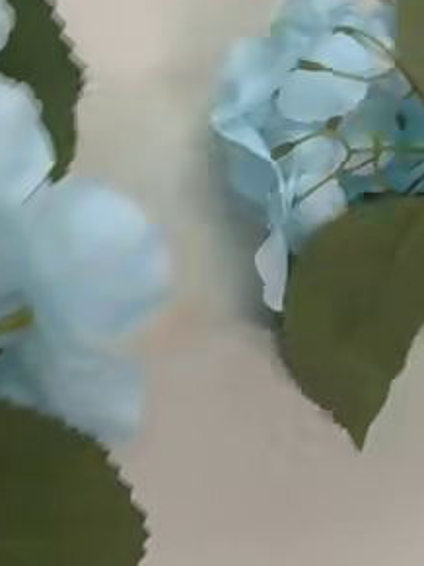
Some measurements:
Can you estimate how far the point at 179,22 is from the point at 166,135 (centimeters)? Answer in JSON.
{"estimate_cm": 4.9}

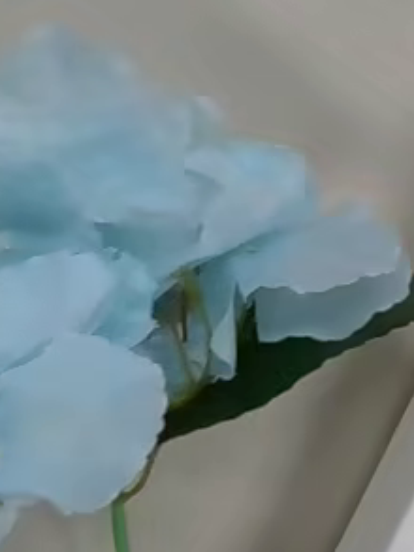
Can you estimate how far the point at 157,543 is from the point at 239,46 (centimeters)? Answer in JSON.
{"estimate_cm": 16.2}

